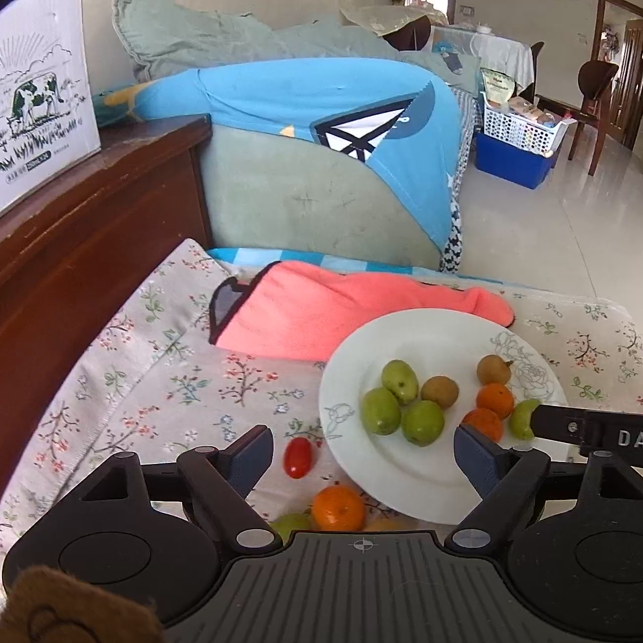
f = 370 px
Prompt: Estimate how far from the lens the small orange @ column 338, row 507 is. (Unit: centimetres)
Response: About 20.5 cm.

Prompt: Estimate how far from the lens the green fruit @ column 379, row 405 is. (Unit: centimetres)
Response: About 25.5 cm.

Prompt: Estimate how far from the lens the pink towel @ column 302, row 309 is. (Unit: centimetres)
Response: About 33.0 cm.

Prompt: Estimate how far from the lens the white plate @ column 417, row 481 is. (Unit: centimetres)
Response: About 23.5 cm.

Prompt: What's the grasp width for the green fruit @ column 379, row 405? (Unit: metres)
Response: 0.028 m, roughly.

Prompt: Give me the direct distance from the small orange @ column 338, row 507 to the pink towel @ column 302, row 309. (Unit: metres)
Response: It comes to 0.184 m.

